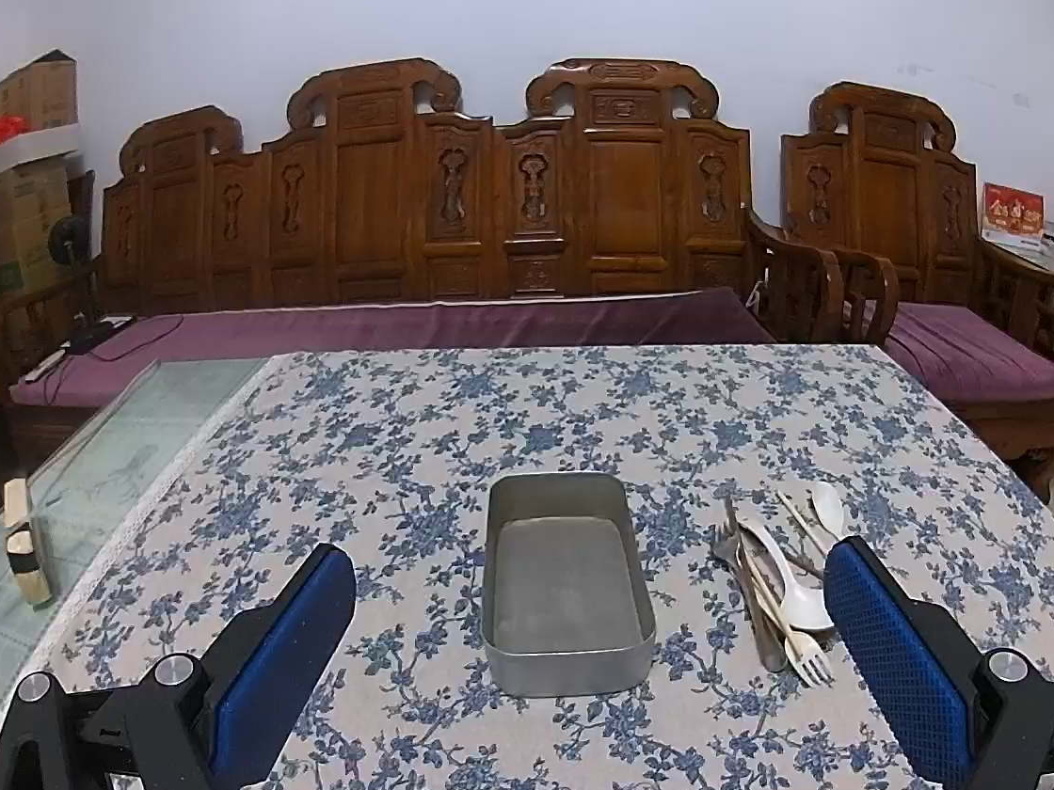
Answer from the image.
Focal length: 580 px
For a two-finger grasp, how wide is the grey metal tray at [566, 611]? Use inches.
5.4 inches.
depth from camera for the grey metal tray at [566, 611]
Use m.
0.451 metres.
